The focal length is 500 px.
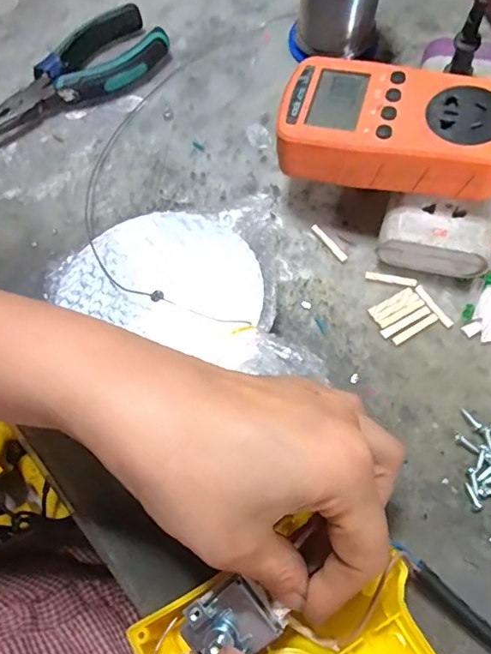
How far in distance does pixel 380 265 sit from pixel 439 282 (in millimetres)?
37

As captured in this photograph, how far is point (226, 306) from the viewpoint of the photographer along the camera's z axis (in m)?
0.266

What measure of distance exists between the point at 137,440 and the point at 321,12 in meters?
0.337

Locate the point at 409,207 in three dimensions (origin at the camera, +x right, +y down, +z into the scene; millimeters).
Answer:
(96, -69, 295)

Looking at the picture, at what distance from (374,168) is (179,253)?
4.66 inches

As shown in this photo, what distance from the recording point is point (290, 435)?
0.509 feet

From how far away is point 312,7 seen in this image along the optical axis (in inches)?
14.12

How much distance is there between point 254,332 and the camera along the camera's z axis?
0.258 m

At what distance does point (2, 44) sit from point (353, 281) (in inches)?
12.80

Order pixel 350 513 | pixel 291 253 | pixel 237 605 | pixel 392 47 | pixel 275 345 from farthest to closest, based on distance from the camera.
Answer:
1. pixel 392 47
2. pixel 291 253
3. pixel 275 345
4. pixel 237 605
5. pixel 350 513

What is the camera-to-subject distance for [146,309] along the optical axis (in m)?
0.275

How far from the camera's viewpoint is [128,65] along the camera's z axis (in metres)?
0.375

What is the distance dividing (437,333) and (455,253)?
46 mm

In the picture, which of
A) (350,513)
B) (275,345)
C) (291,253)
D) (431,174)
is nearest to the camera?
(350,513)

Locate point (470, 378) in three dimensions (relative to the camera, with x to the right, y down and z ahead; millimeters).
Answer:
(127, 30, 276)

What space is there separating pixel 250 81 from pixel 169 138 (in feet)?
0.251

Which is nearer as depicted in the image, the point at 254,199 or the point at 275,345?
the point at 275,345

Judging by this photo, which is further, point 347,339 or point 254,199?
point 254,199

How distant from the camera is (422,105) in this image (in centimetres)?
28.0

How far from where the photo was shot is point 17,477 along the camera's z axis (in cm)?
92.0

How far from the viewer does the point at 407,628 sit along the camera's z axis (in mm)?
198

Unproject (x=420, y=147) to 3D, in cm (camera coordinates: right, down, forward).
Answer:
(9.2, -9.4, 26.9)

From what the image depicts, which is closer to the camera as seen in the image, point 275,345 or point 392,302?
point 275,345
